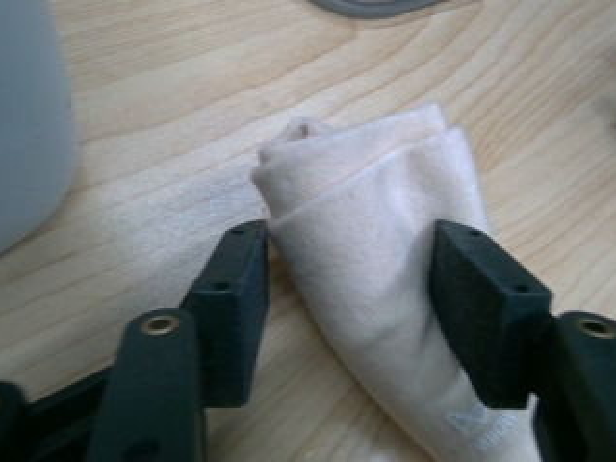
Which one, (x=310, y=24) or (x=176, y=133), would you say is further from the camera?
(x=310, y=24)

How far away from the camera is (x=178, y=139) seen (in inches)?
4.82

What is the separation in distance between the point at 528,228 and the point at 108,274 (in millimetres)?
135

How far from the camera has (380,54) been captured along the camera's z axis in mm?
163

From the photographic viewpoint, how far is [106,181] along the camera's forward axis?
0.11 metres

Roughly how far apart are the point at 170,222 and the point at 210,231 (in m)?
0.01

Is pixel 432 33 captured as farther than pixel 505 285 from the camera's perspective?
Yes

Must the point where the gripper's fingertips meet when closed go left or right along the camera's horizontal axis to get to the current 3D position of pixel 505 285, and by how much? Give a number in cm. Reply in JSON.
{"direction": "right", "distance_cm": 2.3}

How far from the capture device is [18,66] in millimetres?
62

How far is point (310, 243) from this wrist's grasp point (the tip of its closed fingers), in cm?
2.9

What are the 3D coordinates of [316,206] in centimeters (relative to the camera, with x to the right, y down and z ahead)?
(0.2, -0.5, 8.5)

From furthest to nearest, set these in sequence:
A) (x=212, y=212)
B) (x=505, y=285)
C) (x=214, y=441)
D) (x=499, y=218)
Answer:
(x=499, y=218), (x=212, y=212), (x=214, y=441), (x=505, y=285)

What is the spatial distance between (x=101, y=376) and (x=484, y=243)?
7.3 centimetres

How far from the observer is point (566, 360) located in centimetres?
6.0

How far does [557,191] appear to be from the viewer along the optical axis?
0.521ft

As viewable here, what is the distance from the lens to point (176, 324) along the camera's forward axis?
2.60 inches

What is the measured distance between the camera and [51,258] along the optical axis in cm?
9.9

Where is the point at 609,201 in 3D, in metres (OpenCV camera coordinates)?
(0.121, -0.012, 0.165)

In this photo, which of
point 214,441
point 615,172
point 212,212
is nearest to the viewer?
point 214,441

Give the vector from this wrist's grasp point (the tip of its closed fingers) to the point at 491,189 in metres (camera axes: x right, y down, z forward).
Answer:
(0.056, -0.022, 0.036)

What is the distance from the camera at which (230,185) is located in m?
0.12

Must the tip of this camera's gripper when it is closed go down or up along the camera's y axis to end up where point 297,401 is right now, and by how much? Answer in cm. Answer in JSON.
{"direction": "down", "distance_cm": 3.4}

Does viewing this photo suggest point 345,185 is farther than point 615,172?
No

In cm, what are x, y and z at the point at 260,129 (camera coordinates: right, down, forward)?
(-1.5, -3.2, 13.2)

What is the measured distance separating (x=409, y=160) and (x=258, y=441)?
0.239ft
